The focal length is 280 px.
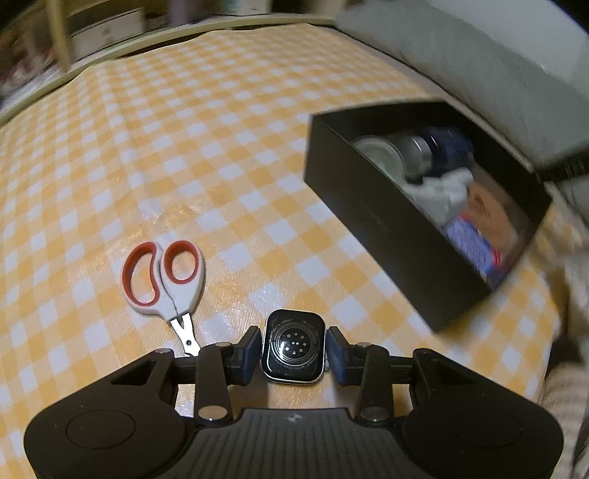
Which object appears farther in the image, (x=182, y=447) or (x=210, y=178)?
(x=210, y=178)

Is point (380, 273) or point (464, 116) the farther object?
point (464, 116)

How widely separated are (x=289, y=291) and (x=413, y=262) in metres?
0.084

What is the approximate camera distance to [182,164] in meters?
0.228

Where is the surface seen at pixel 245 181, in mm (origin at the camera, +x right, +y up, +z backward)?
(-42, 75, -228)

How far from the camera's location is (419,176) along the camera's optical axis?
0.245 m

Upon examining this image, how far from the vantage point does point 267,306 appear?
0.581 feet

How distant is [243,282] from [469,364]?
0.174 m

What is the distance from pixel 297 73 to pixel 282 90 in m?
0.068

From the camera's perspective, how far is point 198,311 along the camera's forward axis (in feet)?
0.556

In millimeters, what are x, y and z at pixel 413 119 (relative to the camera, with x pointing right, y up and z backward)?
(131, 164, -249)

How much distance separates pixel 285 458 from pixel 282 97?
0.356 m

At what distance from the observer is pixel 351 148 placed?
0.166 metres

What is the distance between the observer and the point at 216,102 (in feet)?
0.915

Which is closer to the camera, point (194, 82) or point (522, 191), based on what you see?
point (522, 191)

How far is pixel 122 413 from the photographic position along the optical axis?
0.172ft

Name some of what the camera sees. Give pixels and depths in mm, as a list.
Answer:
- yellow checked cloth [220, 147]: 244 mm
- black box [387, 228]: 175 mm

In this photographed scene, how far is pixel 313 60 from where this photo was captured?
0.367 m
